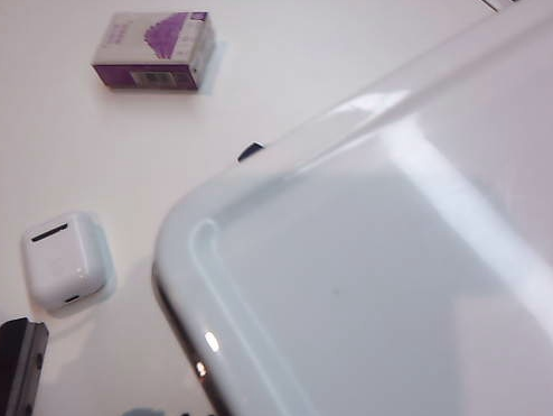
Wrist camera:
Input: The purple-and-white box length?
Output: about 3.2 inches
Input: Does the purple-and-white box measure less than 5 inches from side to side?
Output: yep
